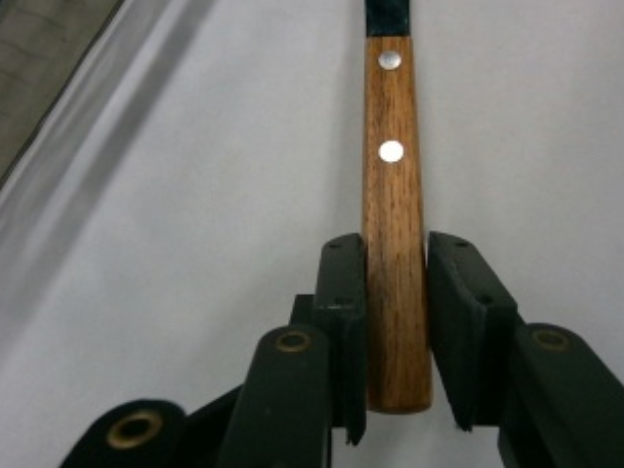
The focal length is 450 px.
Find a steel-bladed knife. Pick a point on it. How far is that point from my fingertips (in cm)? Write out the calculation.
Where the fingertips would meet: pixel (395, 268), depth ≈ 11.4 cm
Steel-bladed knife: pixel (393, 199), depth ≈ 9.3 cm
Ahead = object depth − fingertip depth = 9.3 − 11.4 = -2.1 cm
Right of the fingertips ≈ -0.2 cm
Down from the fingertips ≈ -1.6 cm
Straight-line distance = √(ahead² + right² + down²) = √((-2.1)² + (-0.2)² + (-1.6)²) = 2.6 cm
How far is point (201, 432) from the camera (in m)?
0.061
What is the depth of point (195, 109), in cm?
13.1
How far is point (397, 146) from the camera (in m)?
0.098
